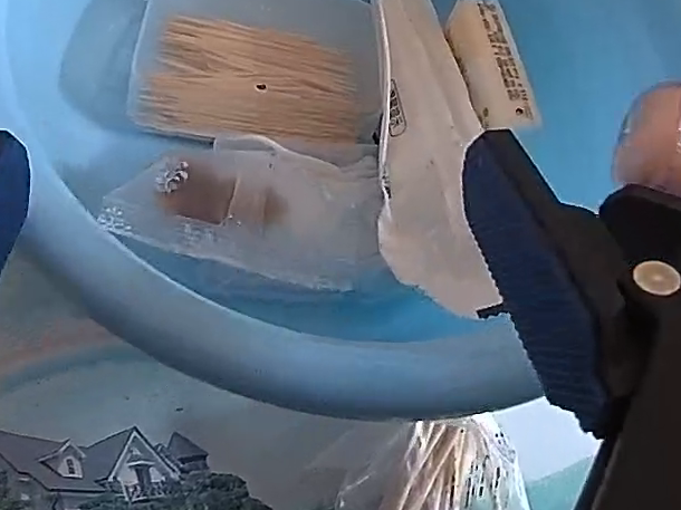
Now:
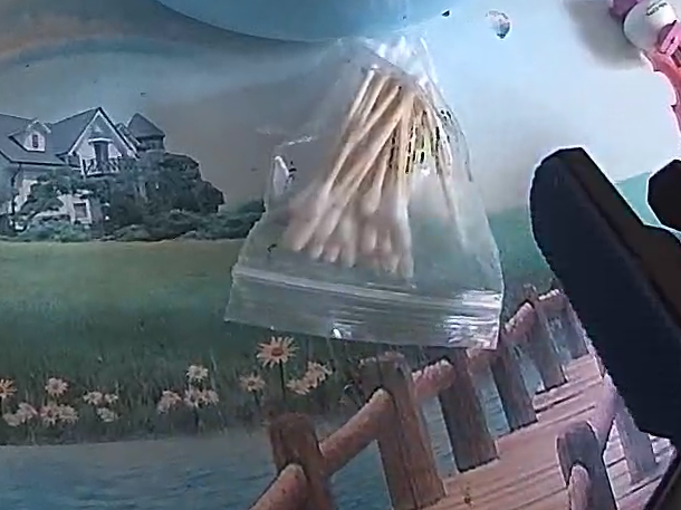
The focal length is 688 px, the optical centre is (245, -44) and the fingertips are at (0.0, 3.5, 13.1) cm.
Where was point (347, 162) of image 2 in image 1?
[406, 505]
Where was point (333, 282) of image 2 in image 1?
out of view
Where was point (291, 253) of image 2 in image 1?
out of view
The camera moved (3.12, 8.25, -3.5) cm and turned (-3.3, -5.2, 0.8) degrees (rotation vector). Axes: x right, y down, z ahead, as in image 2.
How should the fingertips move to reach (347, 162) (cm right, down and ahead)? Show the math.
In image 1: (406, 505)
Lens distortion: too large to triangulate
Depth ≈ 17.0 cm
Right of the camera ≈ 2.6 cm
Down from the camera ≈ 5.3 cm
Offset = (right, down, depth) - fingertips = (2.6, 5.3, 17.0) - (0.0, 3.5, 13.1) = (2.6, 1.8, 3.9) cm
Is that point where the fingertips would close? no
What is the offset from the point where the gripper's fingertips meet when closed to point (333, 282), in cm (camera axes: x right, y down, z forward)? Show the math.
In image 1: out of view, so can't triangulate
Depth ≈ 15.3 cm
Right of the camera ≈ 2.1 cm
Down from the camera ≈ 7.9 cm
Offset = (right, down, depth) - fingertips = (2.1, 7.9, 15.3) - (0.0, 3.5, 13.1) = (2.1, 4.4, 2.2) cm
Is that point where the fingertips would close? no
